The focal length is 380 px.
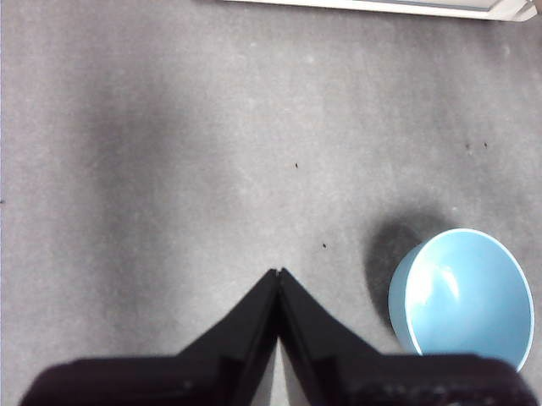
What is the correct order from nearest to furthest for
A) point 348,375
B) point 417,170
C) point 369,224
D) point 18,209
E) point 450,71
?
point 348,375 → point 18,209 → point 369,224 → point 417,170 → point 450,71

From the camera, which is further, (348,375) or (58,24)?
(58,24)

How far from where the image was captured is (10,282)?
9.90 inches

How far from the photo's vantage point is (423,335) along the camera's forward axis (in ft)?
1.09

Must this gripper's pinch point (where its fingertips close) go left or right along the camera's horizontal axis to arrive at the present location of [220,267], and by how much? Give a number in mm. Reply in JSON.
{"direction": "left", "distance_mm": 43}

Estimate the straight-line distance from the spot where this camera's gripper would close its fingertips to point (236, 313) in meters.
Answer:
0.04

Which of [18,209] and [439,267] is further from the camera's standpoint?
[439,267]

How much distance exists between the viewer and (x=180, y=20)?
0.33 meters

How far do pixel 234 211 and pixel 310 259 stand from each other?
74 mm

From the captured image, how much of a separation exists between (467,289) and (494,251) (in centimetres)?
4.7

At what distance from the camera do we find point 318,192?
0.33m

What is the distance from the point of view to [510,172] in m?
0.41

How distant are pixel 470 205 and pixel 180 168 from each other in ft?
0.91

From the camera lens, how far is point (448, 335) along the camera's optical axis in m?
0.33

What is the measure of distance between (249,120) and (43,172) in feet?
0.52

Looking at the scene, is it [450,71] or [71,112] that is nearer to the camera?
[71,112]

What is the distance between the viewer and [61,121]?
11.09 inches

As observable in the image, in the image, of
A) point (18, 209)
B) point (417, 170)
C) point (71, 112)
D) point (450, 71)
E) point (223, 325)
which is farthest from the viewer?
point (450, 71)

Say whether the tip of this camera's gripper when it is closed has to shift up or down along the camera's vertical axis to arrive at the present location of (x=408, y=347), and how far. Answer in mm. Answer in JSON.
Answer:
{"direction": "down", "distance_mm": 80}

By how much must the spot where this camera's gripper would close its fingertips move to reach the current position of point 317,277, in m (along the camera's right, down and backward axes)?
(0.033, 0.034, -0.183)

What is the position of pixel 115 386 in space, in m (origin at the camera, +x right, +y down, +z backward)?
(-0.022, 0.025, -0.053)

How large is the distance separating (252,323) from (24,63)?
292mm

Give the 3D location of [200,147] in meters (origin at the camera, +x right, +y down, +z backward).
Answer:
(-0.062, -0.045, -0.309)

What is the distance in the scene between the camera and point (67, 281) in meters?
0.26

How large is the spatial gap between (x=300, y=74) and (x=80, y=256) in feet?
0.78

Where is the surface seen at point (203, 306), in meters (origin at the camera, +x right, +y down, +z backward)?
(-0.054, 0.076, -0.285)

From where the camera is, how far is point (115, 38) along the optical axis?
30.7 centimetres
